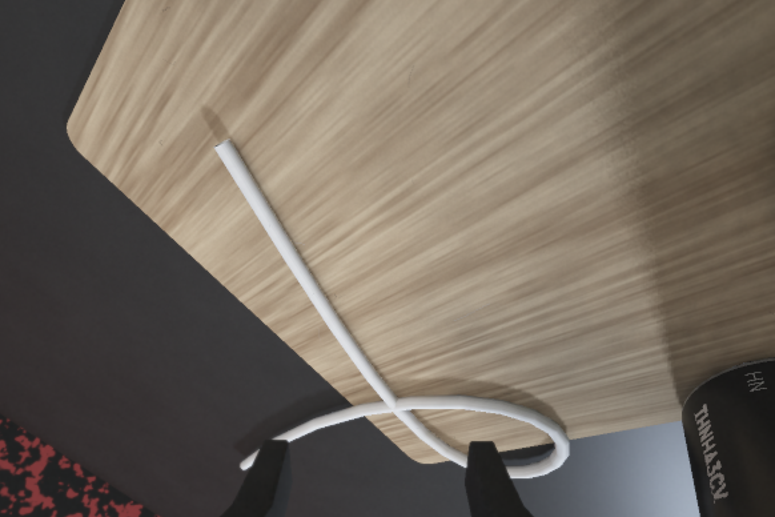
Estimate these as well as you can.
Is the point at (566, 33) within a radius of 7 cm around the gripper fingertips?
No

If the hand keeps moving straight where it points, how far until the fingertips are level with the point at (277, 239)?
7.9 cm

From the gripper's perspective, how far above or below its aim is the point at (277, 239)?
Up 2.1 cm

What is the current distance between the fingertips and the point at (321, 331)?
9.9 cm

